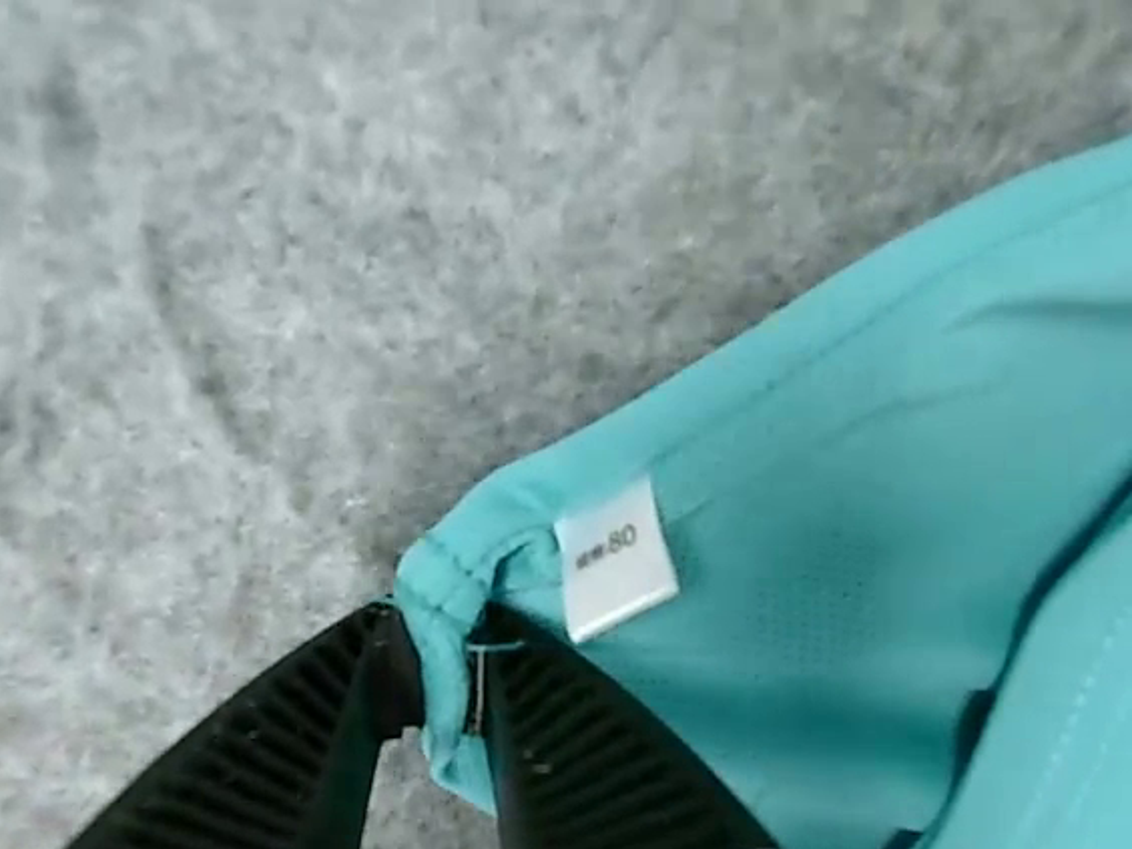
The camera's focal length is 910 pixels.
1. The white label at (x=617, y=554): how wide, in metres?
0.013 metres
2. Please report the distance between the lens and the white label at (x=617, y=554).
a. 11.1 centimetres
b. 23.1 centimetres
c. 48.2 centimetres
a.
